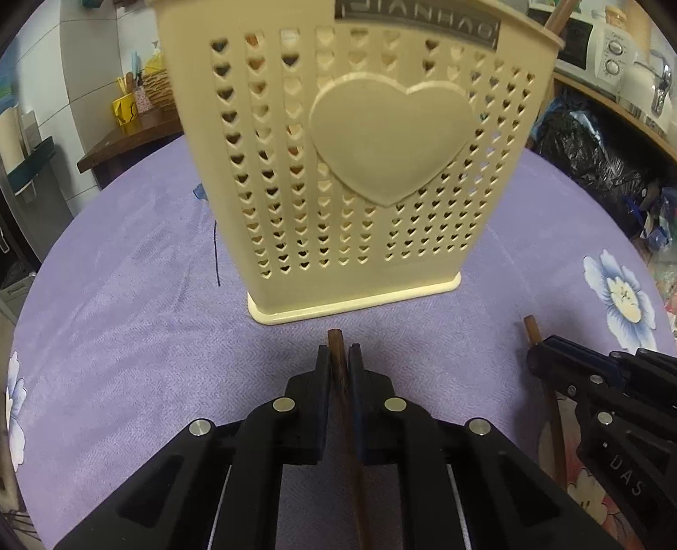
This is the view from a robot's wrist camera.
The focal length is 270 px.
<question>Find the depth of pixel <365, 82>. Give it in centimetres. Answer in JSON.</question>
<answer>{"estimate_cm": 6.0}</answer>
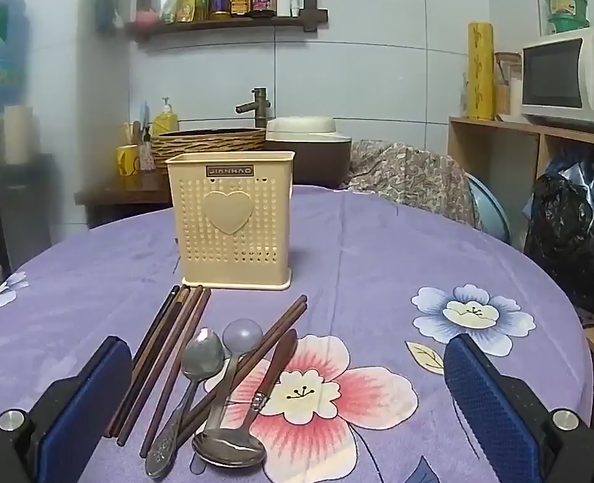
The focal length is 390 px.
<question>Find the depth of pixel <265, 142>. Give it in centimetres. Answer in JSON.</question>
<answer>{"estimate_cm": 101.3}</answer>
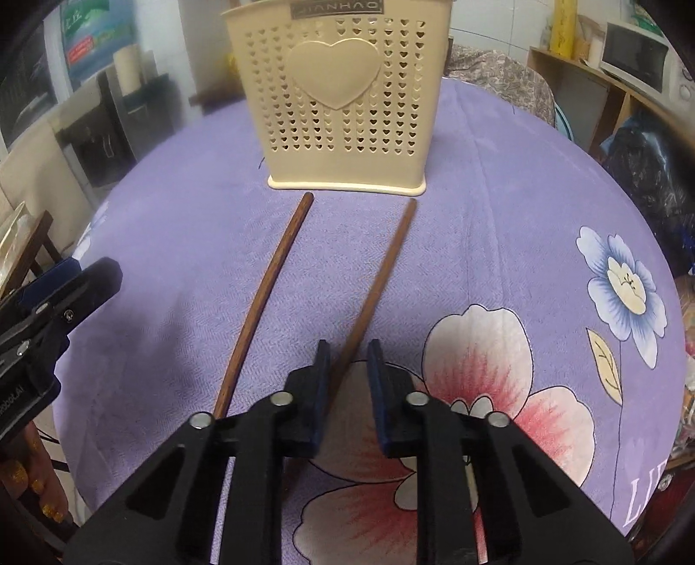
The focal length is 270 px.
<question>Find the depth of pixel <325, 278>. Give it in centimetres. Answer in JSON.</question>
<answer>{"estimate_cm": 15.3}</answer>
